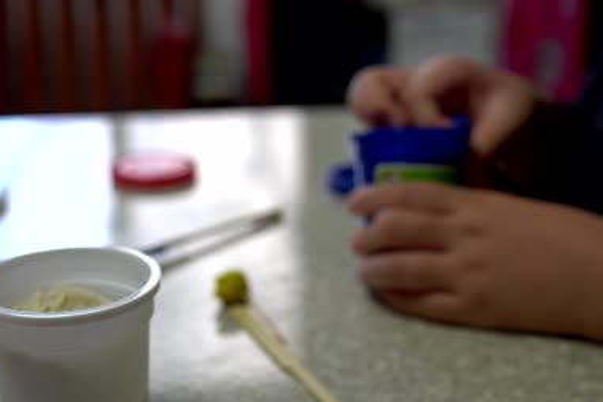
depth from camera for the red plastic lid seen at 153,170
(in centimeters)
Around 86.9 cm
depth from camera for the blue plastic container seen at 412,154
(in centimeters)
Around 65.8 cm
